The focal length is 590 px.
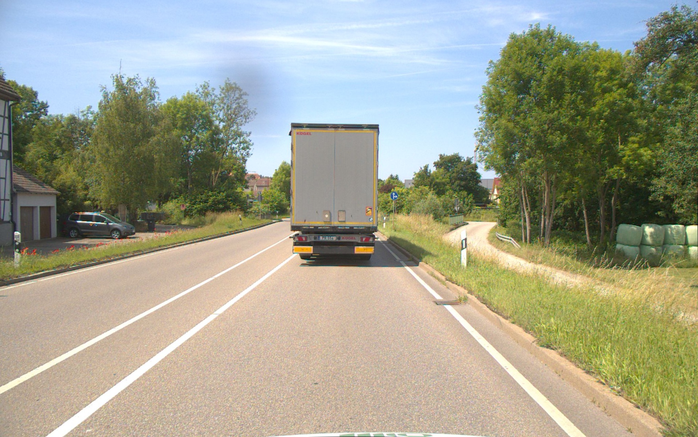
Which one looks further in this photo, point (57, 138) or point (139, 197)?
point (57, 138)

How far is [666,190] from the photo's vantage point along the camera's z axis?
25.1 metres

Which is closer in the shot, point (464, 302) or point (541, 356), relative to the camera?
point (541, 356)

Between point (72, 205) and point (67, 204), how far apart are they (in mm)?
361

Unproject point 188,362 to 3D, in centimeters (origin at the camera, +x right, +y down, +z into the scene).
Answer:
(-172, 145, 606)

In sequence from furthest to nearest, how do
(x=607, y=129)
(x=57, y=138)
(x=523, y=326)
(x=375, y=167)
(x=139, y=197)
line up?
(x=57, y=138)
(x=139, y=197)
(x=607, y=129)
(x=375, y=167)
(x=523, y=326)

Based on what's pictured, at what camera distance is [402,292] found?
1144 cm

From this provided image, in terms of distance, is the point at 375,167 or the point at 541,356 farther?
the point at 375,167

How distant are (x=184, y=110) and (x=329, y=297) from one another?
5635cm

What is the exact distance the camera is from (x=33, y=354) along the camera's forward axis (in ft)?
20.8

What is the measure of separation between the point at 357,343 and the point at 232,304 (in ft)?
11.9

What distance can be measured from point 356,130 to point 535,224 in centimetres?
3771

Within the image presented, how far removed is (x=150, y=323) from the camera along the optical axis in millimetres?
8211

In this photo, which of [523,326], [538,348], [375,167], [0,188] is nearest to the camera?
[538,348]

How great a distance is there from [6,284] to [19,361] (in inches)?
281

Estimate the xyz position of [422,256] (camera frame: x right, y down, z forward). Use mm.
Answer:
(2129, 1253, 18476)

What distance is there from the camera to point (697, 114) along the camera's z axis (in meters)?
23.4

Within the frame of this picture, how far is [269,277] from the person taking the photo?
14.3 metres

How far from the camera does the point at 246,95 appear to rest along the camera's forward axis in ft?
237

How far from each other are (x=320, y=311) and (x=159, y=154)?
44173 millimetres

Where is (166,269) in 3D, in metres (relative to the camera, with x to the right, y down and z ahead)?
(-5.18, 1.43, 16.14)

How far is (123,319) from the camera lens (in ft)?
28.0

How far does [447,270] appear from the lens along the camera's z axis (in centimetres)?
1382
